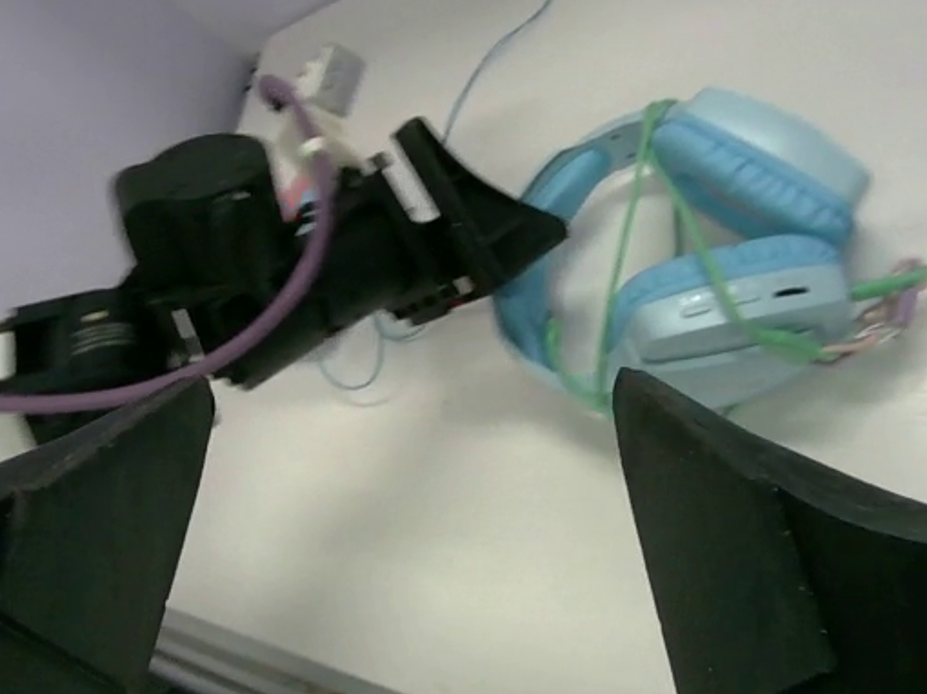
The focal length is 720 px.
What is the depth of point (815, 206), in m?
0.330
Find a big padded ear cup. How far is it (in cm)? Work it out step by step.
Pixel: (757, 195)
Edges: (654, 141), (846, 243)
Apparent size = √((846 − 654)² + (243 − 141)²) = 217 px
Actual size ≈ 10.3 cm
Distance from the camera = focal length × actual size ÷ apparent size = 720 × 10.3 ÷ 217 = 34.2 cm
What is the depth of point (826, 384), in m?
0.362
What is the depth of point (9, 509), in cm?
8.2
